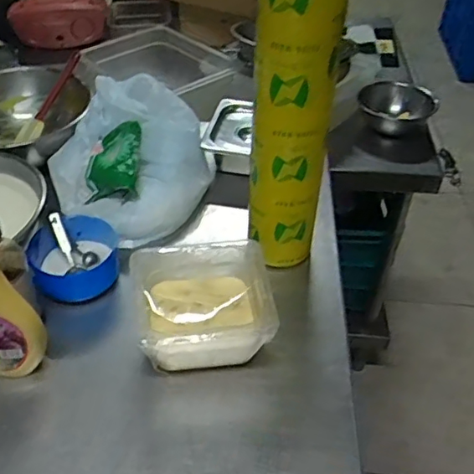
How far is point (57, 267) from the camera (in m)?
0.823
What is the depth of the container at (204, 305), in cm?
75.9
